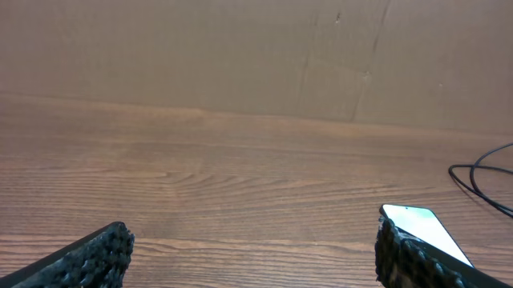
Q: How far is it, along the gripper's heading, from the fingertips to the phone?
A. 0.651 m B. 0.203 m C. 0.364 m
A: B. 0.203 m
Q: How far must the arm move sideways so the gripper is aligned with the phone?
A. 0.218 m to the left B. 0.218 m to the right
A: B. 0.218 m to the right
